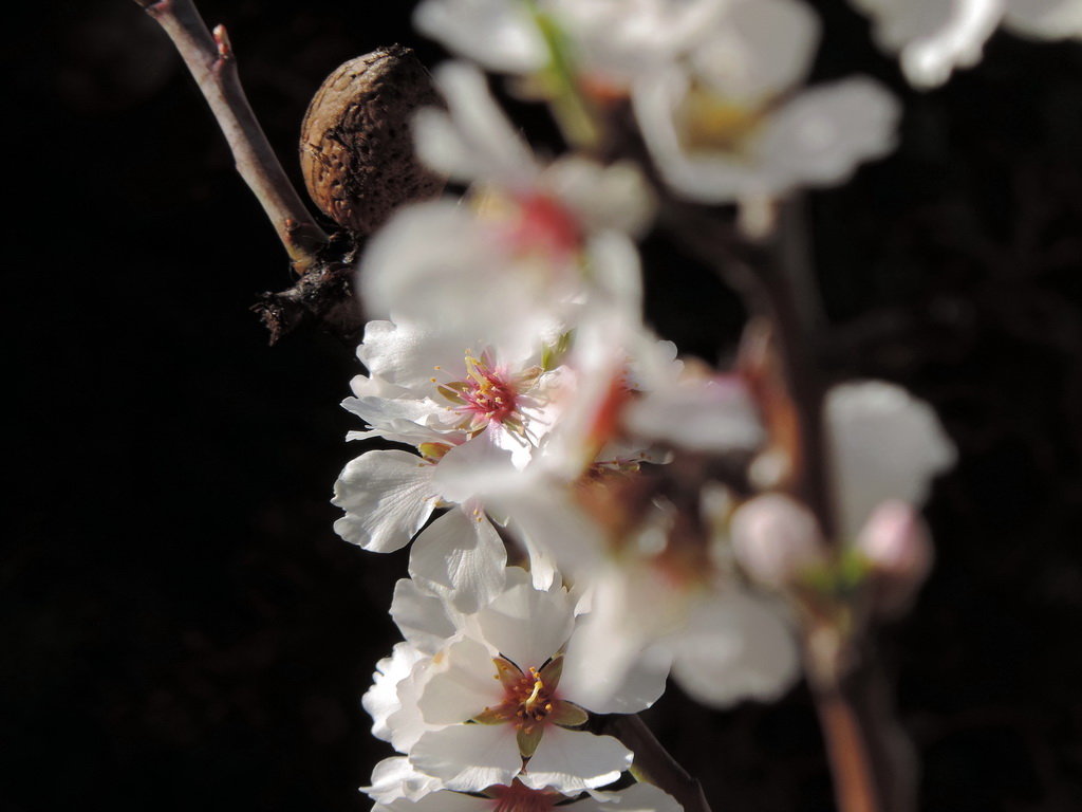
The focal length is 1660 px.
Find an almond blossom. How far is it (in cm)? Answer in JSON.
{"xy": [504, 231], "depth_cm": 18.5}
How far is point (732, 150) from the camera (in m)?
0.181
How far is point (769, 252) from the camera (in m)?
0.179
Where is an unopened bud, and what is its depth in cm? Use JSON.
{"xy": [895, 555], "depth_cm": 18.4}
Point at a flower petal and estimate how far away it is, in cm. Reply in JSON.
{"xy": [575, 761], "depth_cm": 29.1}
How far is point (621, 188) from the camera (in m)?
0.178
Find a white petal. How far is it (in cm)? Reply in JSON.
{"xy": [882, 448], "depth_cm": 19.2}
